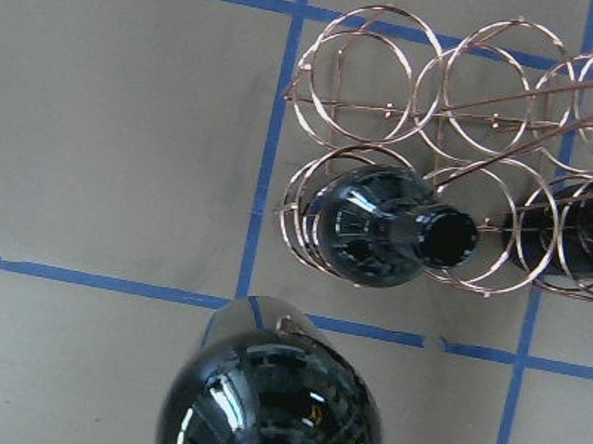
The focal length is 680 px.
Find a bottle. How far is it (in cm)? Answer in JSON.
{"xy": [386, 227], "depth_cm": 34.6}
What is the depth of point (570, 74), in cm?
55.3
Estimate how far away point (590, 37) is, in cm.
55.4
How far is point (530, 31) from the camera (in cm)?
55.1
